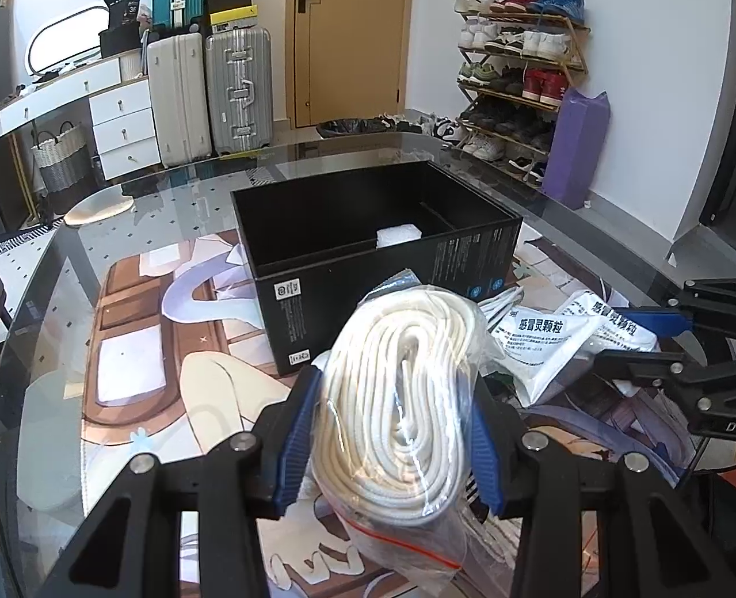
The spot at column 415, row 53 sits 2.142 meters from the camera.
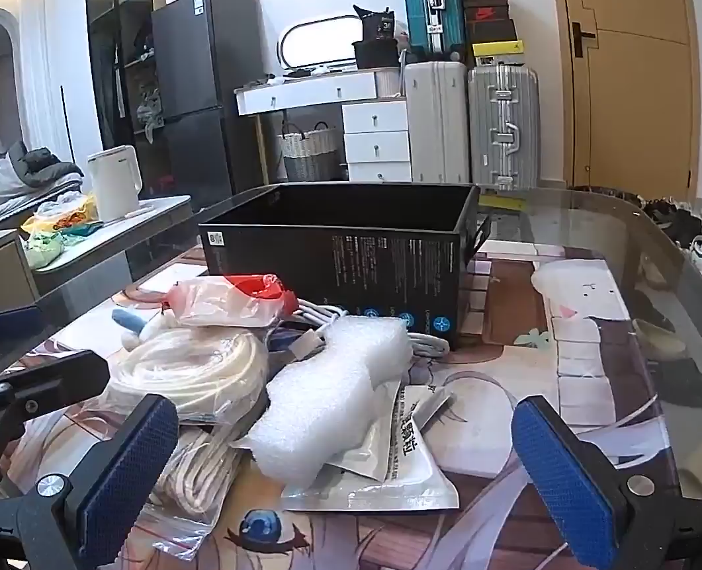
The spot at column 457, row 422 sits 0.183 meters from the camera.
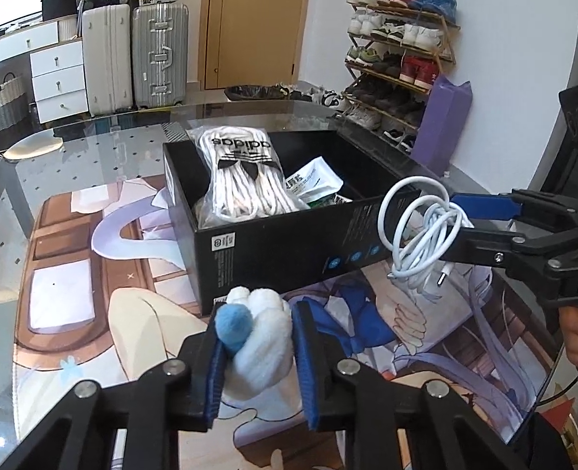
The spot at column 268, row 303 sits 0.109 meters from the camera.
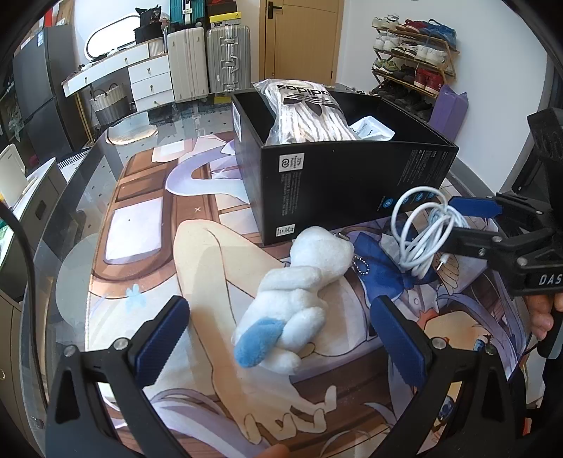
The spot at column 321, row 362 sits 0.100 meters from the camera.
